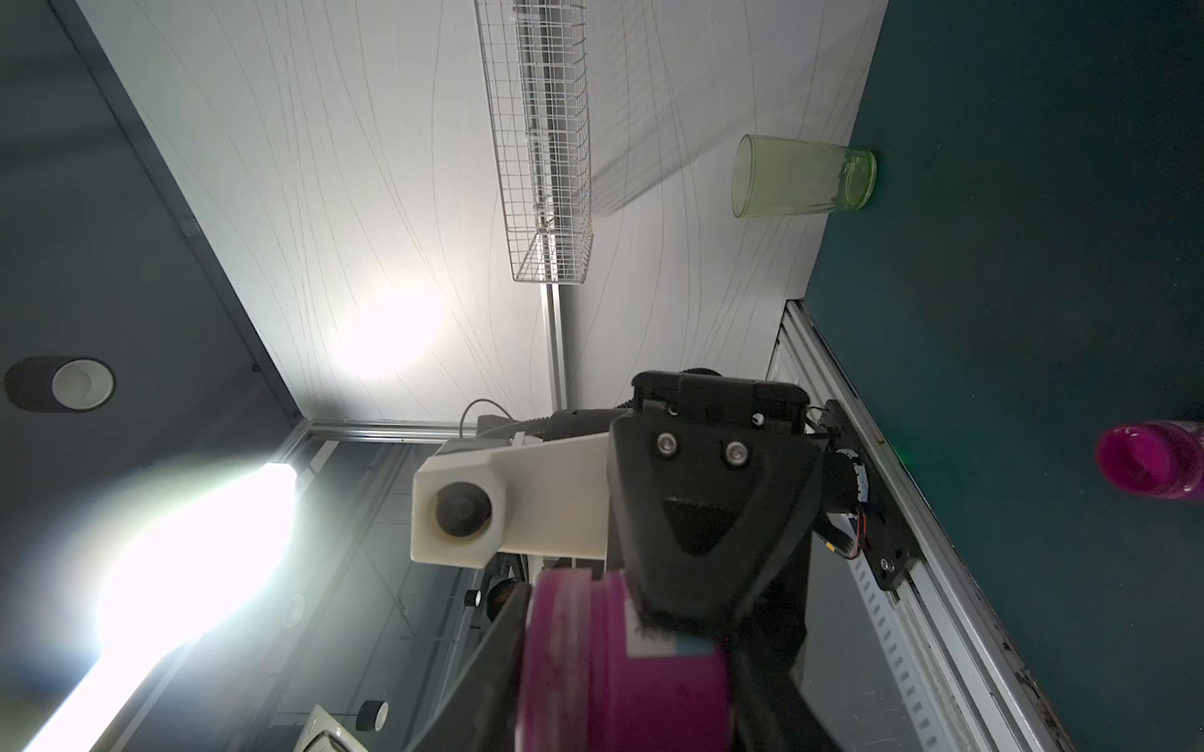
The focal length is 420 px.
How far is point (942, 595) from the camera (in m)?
0.35
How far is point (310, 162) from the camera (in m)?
0.66
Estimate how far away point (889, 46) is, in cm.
46.5
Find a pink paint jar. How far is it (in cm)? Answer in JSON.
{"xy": [583, 662], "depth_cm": 7.1}
